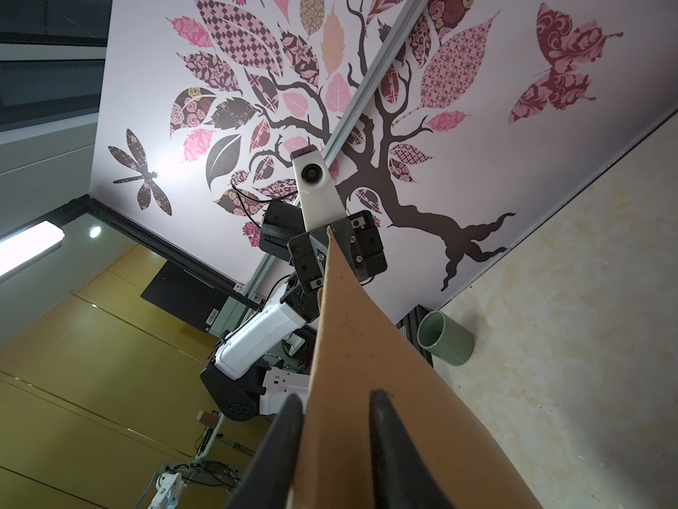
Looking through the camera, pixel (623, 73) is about 50.5 cm away.
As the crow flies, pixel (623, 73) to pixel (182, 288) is 117.2 cm.
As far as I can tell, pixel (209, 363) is 47.6 cm from the camera.
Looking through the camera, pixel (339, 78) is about 56.1 cm away.
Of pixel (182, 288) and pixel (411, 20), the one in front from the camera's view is pixel (411, 20).
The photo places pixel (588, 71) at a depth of 51.1 cm.
